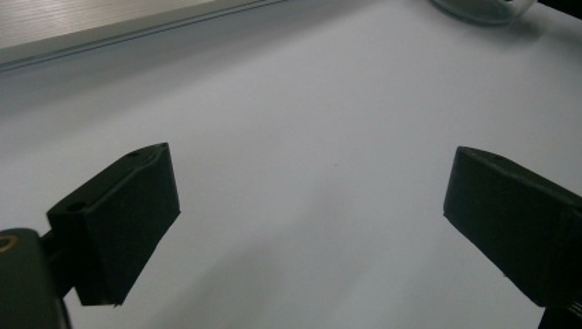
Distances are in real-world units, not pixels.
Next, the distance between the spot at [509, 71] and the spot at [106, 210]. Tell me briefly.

Looks like 36.7 cm.

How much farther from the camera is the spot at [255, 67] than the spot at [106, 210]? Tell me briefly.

I'd say 17.1 cm.

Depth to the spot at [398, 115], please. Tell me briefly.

Somewhere near 22.8 cm.

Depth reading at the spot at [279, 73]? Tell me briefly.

That's 23.5 cm.

